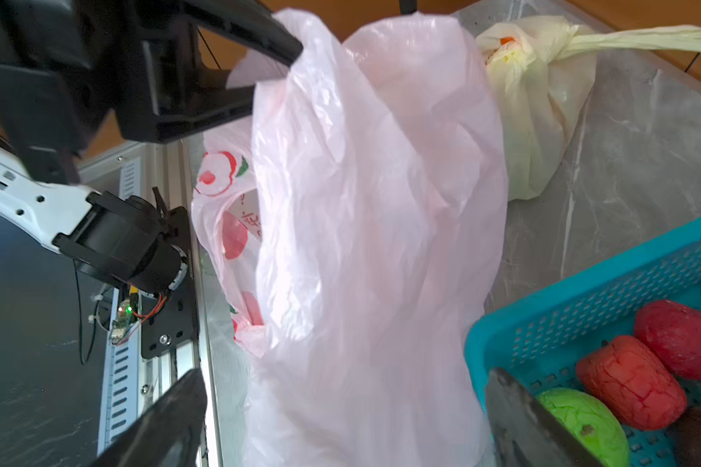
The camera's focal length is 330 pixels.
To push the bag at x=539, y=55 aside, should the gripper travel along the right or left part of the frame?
Right.
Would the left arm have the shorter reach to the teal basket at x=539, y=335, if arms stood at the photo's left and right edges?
No.
